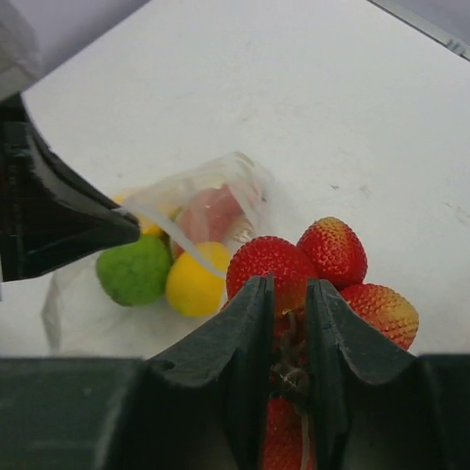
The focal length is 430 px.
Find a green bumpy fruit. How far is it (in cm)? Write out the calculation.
Pixel: (131, 264)
Opposite edges: (101, 287), (170, 259)
Size in the image = sqrt((170 - 101)**2 + (287 - 259)**2) = 74 px
Physical size ~ 7.1 cm
Depth = focal length * physical size / size in the image = 430 * 7.1 / 74 = 41.3 cm
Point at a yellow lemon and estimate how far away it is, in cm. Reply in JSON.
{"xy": [195, 288], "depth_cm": 41.9}
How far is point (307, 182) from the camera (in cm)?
54.3
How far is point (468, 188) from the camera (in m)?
0.528
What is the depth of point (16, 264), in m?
0.239
